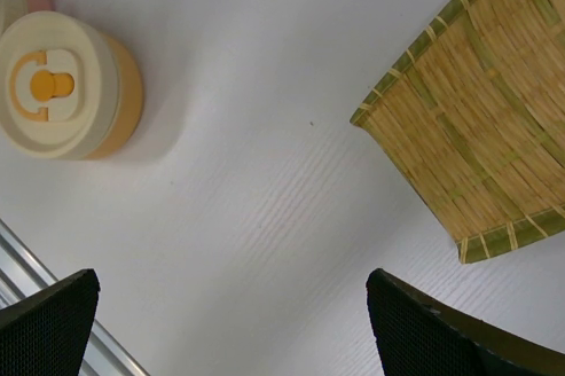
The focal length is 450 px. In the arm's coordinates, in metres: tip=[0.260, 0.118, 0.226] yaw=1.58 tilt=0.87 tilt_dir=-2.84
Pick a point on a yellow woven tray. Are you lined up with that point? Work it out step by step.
Yellow woven tray: pixel (488, 115)
Spot straight below the gripper: (320, 228)
Gap right in the picture ≈ 0.113 m
Gap up in the picture ≈ 0.081 m
Picture right, in the arm's axes = (cos(yaw), sin(yaw)) = (cos(1.58), sin(1.58)) = (-0.009, 1.000)
Picture up, in the arm's axes = (-sin(yaw), cos(yaw)) = (-1.000, -0.009)
Move = gap right × picture right + gap up × picture up = 0.113 × (-0.009, 1.000) + 0.081 × (-1.000, -0.009) = (-0.082, 0.112) m
New position = tip + move = (0.260, 0.118) + (-0.082, 0.112) = (0.178, 0.230) m
Distance to move = √((-0.082)² + 0.112²) = 0.139 m
Lined up (within 0.02 m)? 0.139 ≥ 0.02, so no
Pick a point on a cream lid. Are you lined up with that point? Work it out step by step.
Cream lid: pixel (53, 75)
Spot straight below the gripper: (320, 228)
Gap right in the picture ≈ -0.202 m
Gap up in the picture ≈ 0.120 m
Picture right, in the arm's axes = (cos(yaw), sin(yaw)) = (cos(1.58), sin(1.58)) = (-0.009, 1.000)
Picture up, in the arm's axes = (-sin(yaw), cos(yaw)) = (-1.000, -0.009)
Move = gap right × picture right + gap up × picture up = -0.202 × (-0.009, 1.000) + 0.120 × (-1.000, -0.009) = (-0.118, -0.203) m
New position = tip + move = (0.260, 0.118) + (-0.118, -0.203) = (0.142, -0.085) m
Distance to move = √((-0.118)² + (-0.203)²) = 0.235 m
Lined up (within 0.02 m)? 0.235 ≥ 0.02, so no
